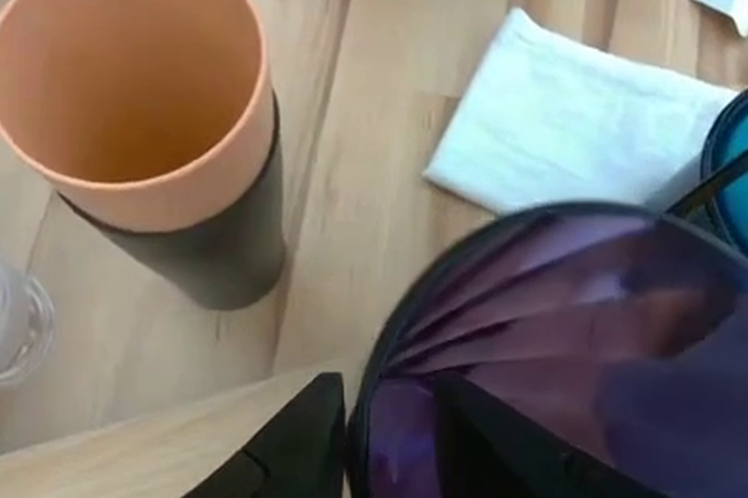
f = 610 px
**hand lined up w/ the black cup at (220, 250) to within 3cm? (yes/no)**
no

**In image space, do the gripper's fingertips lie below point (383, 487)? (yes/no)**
No.

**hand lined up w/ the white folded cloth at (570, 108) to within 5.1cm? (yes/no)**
no

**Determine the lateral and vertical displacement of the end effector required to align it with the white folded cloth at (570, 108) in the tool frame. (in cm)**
Shift 11.8cm right and 3.3cm up.

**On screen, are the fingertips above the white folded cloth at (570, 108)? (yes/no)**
No.

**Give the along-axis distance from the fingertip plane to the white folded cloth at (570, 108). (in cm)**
Looks like 25.8cm.

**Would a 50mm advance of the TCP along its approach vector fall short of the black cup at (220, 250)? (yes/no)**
yes

